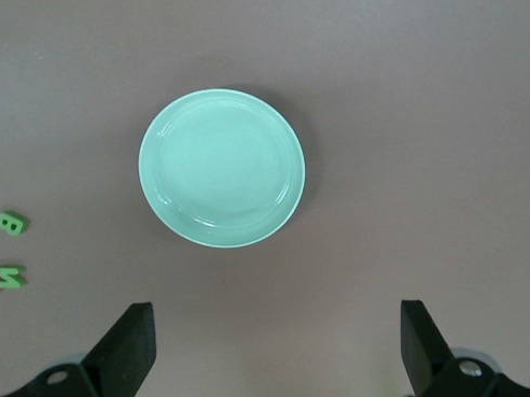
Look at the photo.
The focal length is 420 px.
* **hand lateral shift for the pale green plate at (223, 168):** 3.4 in to the left
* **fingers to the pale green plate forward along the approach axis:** 14.1 in
